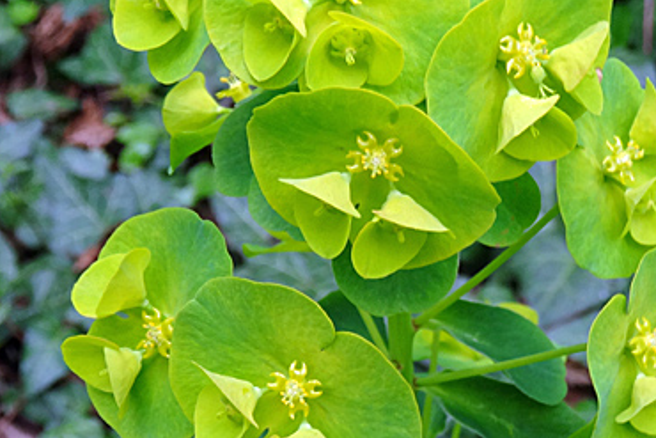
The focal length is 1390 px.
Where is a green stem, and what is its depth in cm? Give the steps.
Position in the image: (497, 366)
Opposite edges: (415, 383), (585, 346)
Span in the image = √((585 - 415)² + (383 - 346)²) = 174 px
Real span ≈ 1.8 cm
Distance = focal length × real span / span in the image = 1390 × 1.8 / 174 = 14.4 cm
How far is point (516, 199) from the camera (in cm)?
13.0
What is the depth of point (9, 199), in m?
0.27
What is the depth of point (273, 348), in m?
0.13
